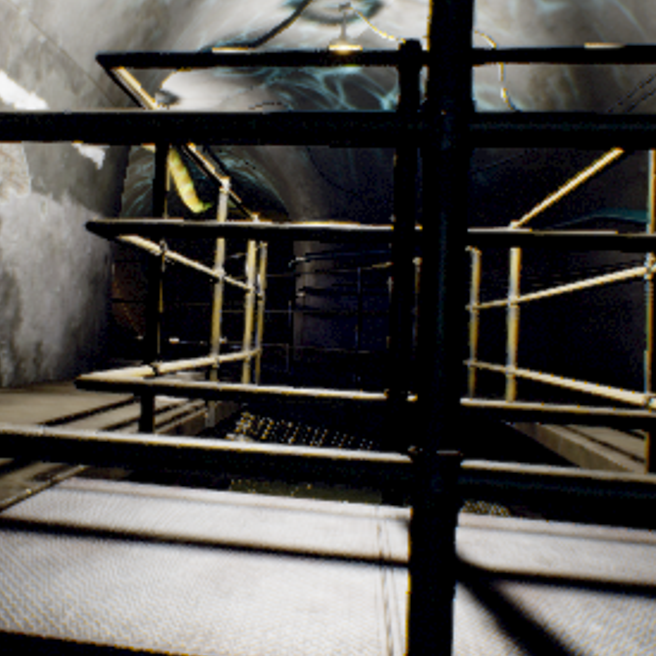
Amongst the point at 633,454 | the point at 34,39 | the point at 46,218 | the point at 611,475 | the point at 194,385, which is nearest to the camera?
the point at 611,475

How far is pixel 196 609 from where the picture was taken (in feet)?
4.03

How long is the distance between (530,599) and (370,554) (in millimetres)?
329

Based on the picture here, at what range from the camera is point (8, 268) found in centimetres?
452

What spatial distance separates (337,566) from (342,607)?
0.73ft

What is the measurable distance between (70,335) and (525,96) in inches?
201

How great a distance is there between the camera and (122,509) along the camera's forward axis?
1825 millimetres

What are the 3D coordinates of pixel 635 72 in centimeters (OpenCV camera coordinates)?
(239, -204, 633)

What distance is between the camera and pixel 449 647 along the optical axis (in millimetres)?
1025

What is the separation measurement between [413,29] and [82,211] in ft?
14.3

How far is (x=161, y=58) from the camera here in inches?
84.5

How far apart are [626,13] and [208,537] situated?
5.76 metres

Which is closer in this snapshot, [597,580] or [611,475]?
[611,475]

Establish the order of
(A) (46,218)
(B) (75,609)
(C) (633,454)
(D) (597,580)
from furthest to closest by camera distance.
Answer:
(A) (46,218) → (C) (633,454) → (D) (597,580) → (B) (75,609)

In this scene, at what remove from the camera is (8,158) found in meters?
4.38

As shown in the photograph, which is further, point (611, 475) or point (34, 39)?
point (34, 39)

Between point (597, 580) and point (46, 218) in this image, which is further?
point (46, 218)

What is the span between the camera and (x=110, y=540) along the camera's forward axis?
61.4 inches

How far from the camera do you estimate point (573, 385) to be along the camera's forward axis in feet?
12.2

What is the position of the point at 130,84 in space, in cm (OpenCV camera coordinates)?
(-65, -79, 236)

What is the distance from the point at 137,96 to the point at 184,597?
176 centimetres

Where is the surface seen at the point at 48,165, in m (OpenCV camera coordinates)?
(-1.93, -1.12, 4.97)

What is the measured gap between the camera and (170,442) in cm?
104
